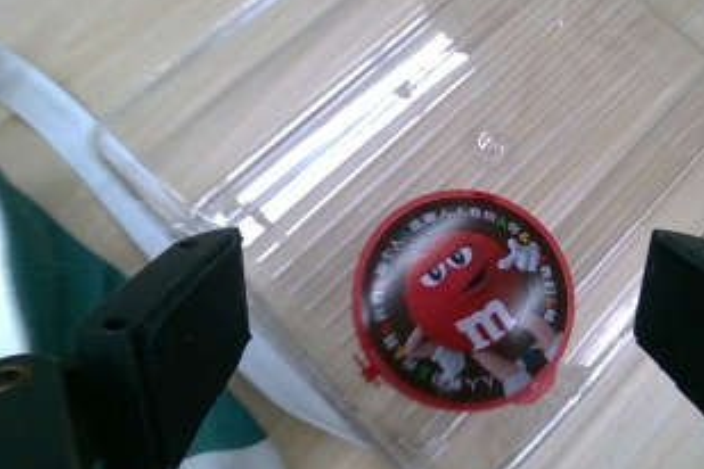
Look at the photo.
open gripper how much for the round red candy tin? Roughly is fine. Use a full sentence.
The round red candy tin has a width of 62 mm.
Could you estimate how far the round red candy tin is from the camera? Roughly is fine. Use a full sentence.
The distance between the camera and the round red candy tin comes out to 140 mm.
